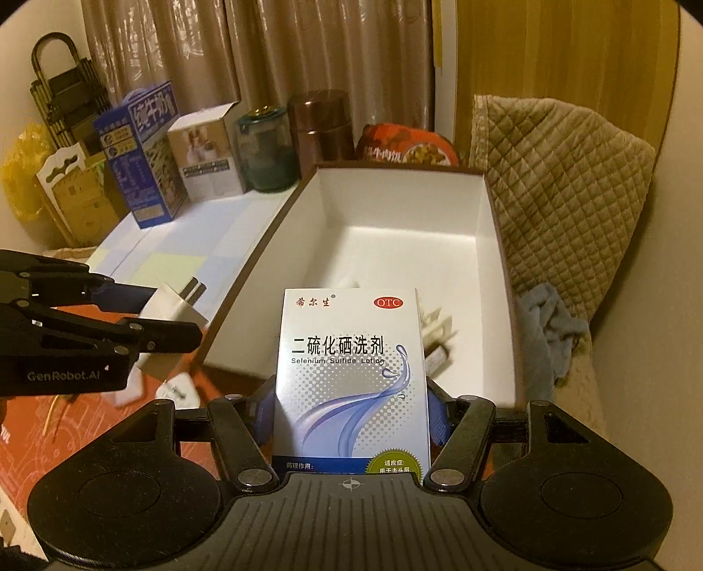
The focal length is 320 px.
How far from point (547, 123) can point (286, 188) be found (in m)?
0.530

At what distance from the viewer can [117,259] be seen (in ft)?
1.834

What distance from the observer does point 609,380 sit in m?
0.669

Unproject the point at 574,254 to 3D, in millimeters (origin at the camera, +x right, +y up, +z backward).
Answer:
(499, 108, -601)

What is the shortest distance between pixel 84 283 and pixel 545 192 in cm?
69.6

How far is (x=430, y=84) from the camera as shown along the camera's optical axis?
1122 millimetres

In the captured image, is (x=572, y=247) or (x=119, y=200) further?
(x=119, y=200)

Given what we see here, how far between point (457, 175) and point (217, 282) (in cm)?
38.3

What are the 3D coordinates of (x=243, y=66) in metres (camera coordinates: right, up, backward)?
(-0.463, 1.041, -1.122)

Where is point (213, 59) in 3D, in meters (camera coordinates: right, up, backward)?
(-0.649, 1.173, -1.162)

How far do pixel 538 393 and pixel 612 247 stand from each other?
372mm

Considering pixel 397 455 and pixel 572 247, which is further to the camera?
pixel 572 247

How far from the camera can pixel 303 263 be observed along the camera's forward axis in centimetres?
44.5

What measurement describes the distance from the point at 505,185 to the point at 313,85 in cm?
113.8

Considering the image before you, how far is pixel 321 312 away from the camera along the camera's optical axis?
0.135m

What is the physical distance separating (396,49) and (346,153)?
3.223 feet

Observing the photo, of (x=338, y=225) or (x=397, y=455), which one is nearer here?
(x=397, y=455)

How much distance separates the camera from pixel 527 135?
482 millimetres

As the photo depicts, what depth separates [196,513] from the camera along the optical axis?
44 mm

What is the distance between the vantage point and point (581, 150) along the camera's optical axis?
1.510ft

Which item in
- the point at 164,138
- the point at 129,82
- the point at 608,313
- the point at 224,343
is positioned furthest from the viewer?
the point at 129,82

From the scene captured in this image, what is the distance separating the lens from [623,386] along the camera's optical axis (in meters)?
0.601

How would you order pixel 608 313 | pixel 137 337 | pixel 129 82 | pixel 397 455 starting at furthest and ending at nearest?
pixel 129 82 > pixel 608 313 > pixel 137 337 > pixel 397 455
